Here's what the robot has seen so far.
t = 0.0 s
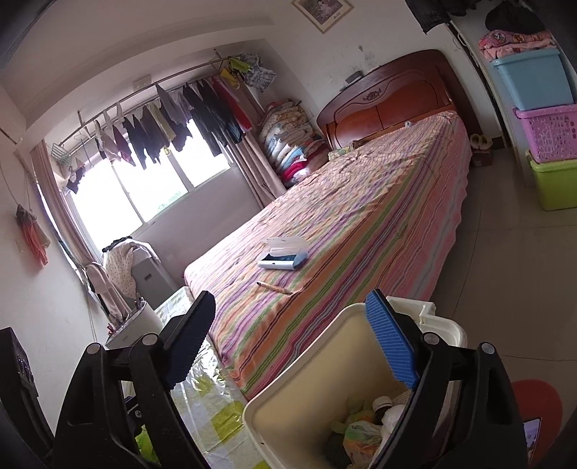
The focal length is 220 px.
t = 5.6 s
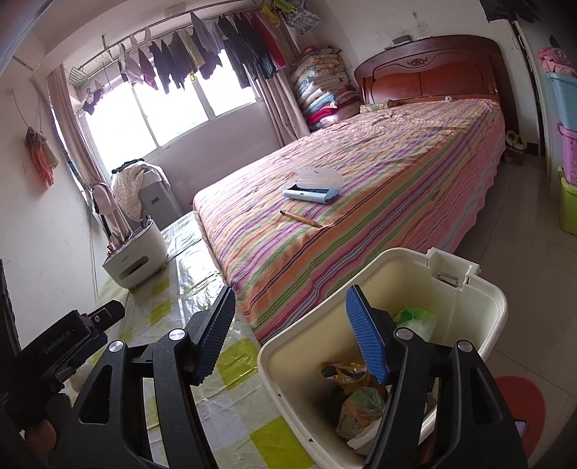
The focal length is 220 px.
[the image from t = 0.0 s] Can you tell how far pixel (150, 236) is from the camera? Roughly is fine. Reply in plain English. Pixel (150, 236) is at a depth of 8 feet.
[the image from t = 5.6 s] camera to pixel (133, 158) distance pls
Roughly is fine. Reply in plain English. Pixel (133, 158) has a depth from the camera of 7 feet.
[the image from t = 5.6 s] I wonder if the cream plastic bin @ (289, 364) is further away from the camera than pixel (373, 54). No
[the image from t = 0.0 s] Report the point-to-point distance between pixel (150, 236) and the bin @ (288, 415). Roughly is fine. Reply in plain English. A straight line from pixel (150, 236) to the bin @ (288, 415) would be 9 feet long.
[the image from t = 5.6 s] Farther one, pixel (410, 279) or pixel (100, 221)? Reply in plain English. Comparing pixel (100, 221) and pixel (410, 279), the more distant object is pixel (100, 221).
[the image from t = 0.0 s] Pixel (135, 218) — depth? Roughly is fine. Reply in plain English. Pixel (135, 218) sits 8 feet from the camera.
